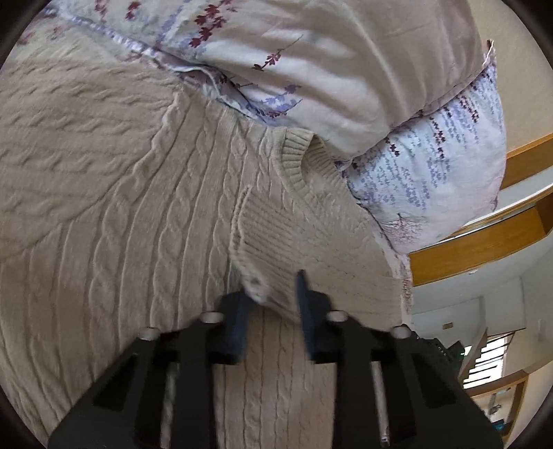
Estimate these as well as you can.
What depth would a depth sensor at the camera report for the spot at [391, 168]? 271 millimetres
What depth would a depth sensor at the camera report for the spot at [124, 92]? 85 millimetres
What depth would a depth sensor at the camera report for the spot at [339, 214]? 255 millimetres
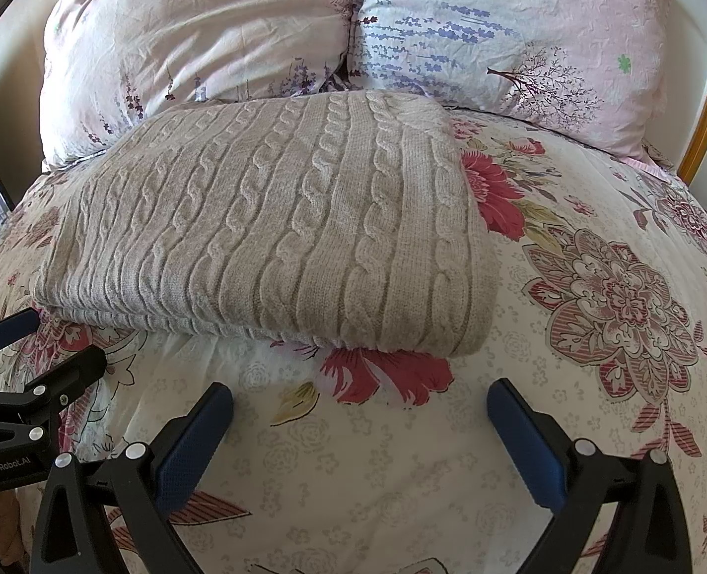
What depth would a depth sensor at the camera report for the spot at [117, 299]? 102 millimetres
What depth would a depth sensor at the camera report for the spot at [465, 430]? 93 millimetres
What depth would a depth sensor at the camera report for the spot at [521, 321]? 124 millimetres
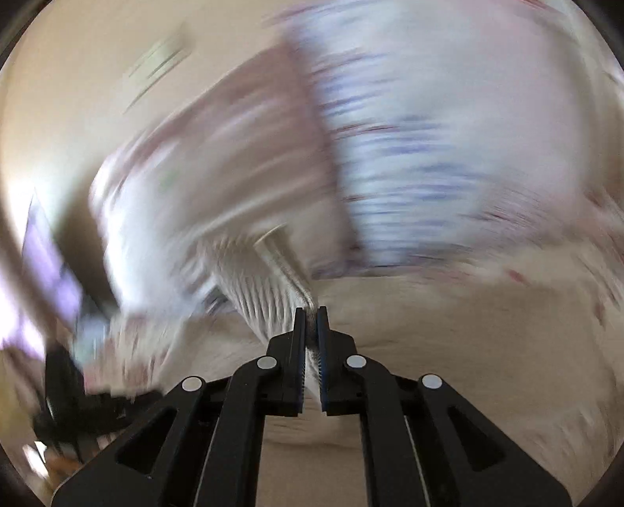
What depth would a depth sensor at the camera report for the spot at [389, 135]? 233 millimetres
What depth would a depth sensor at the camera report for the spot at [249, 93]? 235 millimetres
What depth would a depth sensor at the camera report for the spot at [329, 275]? 299 millimetres
